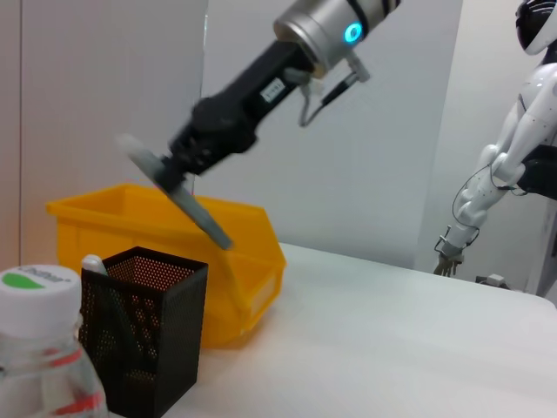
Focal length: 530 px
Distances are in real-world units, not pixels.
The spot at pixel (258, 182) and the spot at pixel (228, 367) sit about 46.8 centimeters from each other.
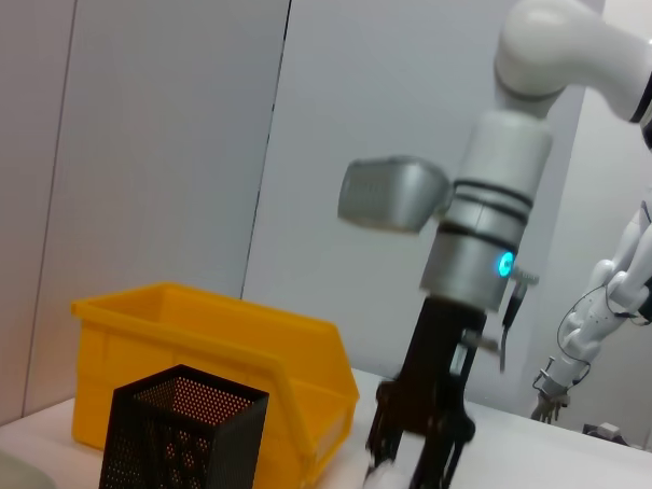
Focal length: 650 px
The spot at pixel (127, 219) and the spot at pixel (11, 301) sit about 15.3 centimeters from each other.
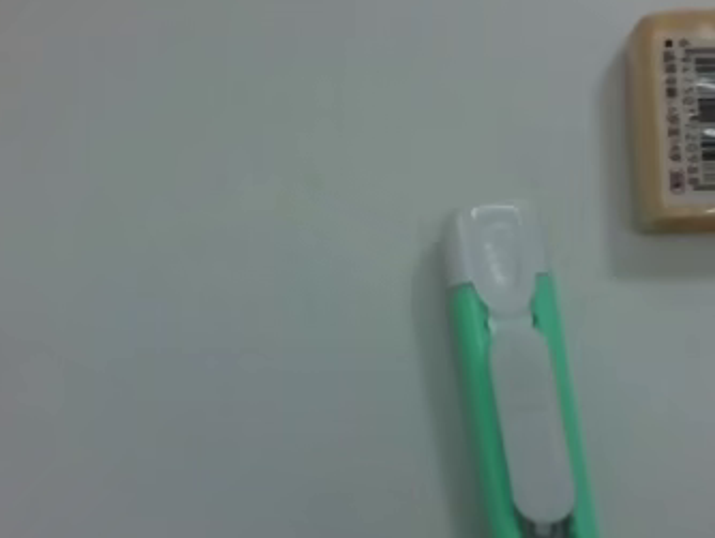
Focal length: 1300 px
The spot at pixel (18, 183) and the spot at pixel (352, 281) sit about 5.6 centimeters from each other.
